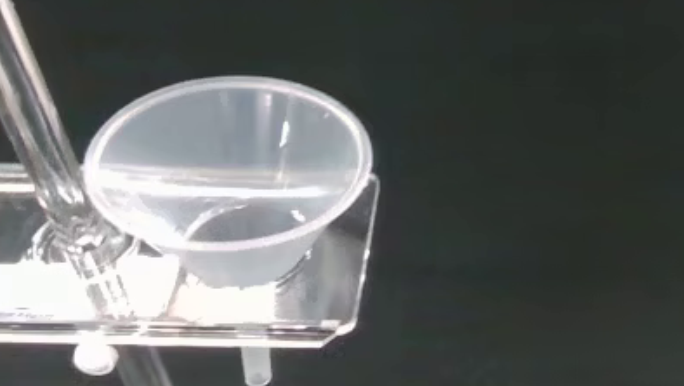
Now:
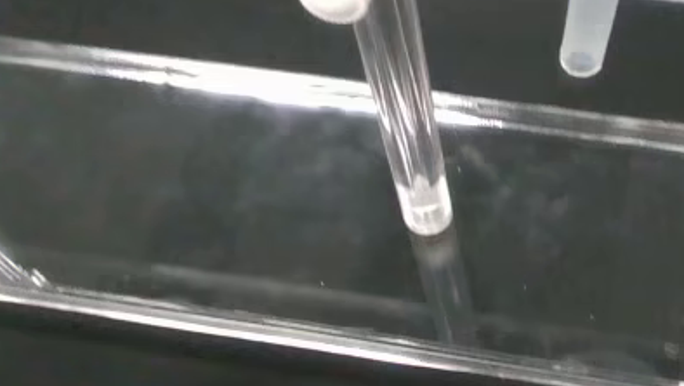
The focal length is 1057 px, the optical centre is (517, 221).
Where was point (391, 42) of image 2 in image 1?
[149, 383]
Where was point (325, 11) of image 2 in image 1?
[91, 370]
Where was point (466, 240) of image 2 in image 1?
out of view
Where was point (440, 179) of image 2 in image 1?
out of view
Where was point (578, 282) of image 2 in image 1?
out of view
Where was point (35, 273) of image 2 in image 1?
out of view
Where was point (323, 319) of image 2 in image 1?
out of view
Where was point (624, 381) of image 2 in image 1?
out of view
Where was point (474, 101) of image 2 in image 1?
out of view
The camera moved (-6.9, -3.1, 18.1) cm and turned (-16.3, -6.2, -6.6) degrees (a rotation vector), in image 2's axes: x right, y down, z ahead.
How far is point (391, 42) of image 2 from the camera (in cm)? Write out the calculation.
In image 1: (149, 383)
Lens distortion: small
With the camera's turn undone = (149, 383) rotated by (16.3, 6.2, 6.6) degrees = (274, 44)
Disparity in x = 274 - 391 = -117 px
Pixels from centre = 274 - 517 = -243 px
Depth = (focal length · move right - pixels from centre · move ahead) / disparity = (1057 · (-6.9) - (-243) · 18.1) / (-117) = (-7293.3 - (-4398.3)) / (-117) = -2895 / (-117) = 24.7 cm
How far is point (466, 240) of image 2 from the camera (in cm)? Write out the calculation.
In image 1: out of view, so can't triangulate
Depth ≈ 33.9 cm
